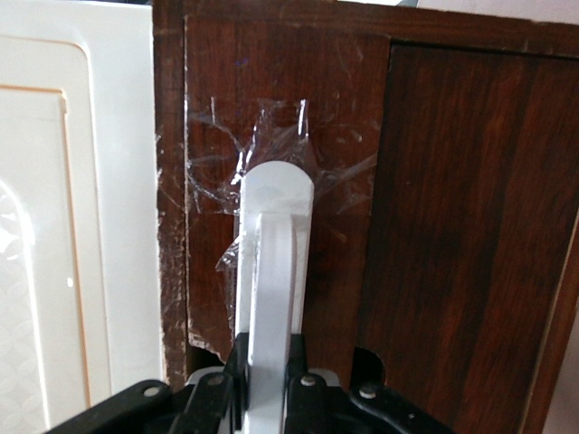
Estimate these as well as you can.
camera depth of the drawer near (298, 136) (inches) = 6.0
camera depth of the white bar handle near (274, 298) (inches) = 5.1
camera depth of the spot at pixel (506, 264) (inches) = 6.7
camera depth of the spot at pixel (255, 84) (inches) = 5.8
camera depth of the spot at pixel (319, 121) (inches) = 6.0
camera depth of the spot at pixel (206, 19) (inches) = 5.4
